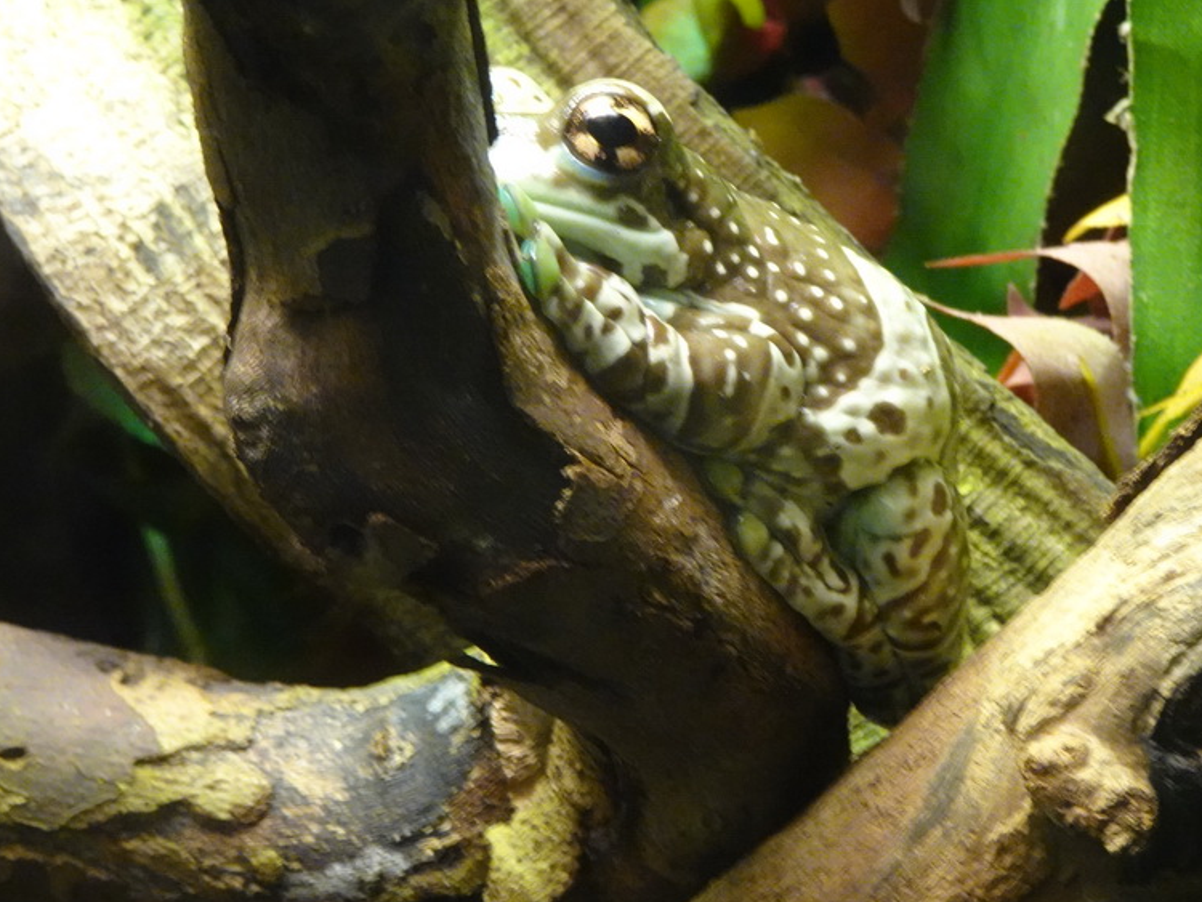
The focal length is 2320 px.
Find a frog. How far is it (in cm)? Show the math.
Pixel: (750, 367)
Opposite edges: (499, 68), (962, 652)
Size in pixels = √((962 − 499)² + (652 − 68)²) = 745 px
Real size ≈ 6.8 cm
Distance from the camera = focal length × real size ÷ size in pixels = 2320 × 6.8 ÷ 745 = 21.2 cm
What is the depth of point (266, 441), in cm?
17.5
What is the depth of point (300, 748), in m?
0.23
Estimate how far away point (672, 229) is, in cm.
21.0
